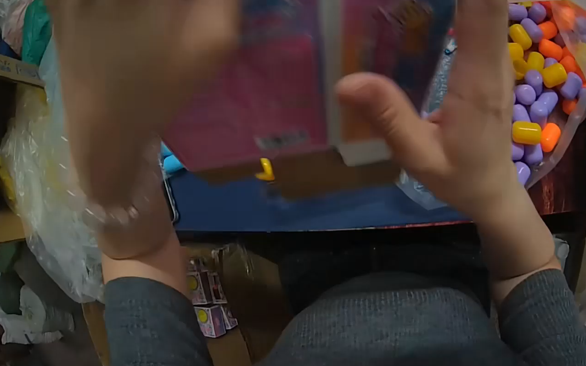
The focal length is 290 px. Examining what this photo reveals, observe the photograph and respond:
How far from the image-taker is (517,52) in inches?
12.06

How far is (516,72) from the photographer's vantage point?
31.1cm

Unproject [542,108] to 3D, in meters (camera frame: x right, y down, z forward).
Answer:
(0.359, -0.111, 0.284)

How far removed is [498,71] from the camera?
0.083 m

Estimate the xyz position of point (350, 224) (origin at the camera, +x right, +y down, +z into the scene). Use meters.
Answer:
(0.086, 0.062, 0.420)

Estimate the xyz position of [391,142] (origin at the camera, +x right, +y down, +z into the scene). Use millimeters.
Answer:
(41, -17, 112)

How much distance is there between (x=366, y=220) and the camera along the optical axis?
416mm

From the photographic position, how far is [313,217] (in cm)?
44.1

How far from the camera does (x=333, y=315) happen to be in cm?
26.3

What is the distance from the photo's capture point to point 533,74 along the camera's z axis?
0.931 ft

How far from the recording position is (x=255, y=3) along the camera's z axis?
0.341 ft

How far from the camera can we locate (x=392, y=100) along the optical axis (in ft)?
0.334
